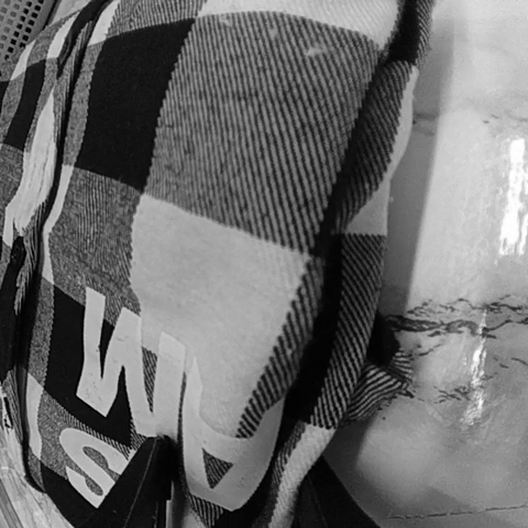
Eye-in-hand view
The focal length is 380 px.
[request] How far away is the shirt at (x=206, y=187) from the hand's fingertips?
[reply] 7.2 centimeters
